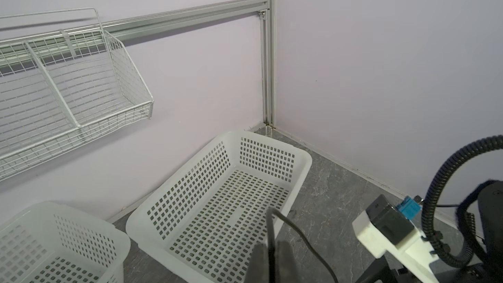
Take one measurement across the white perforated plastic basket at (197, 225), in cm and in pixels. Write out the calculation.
Real span ≈ 35.1 cm
Edge pixels: (174, 272), (256, 134)
Span in the image = sqrt((256 - 174)^2 + (272 - 134)^2) = 161 px
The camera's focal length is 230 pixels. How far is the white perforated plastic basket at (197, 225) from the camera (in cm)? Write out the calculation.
Distance from the camera = focal length * real span / span in the image = 230 * 35.1 / 161 = 50.1 cm
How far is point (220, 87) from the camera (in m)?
0.707
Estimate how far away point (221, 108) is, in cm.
73.8
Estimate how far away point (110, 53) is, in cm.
43.5
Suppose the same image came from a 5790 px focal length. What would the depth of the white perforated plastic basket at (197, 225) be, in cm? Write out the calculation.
Distance from the camera = focal length * real span / span in the image = 5790 * 35.1 / 161 = 1262.3 cm
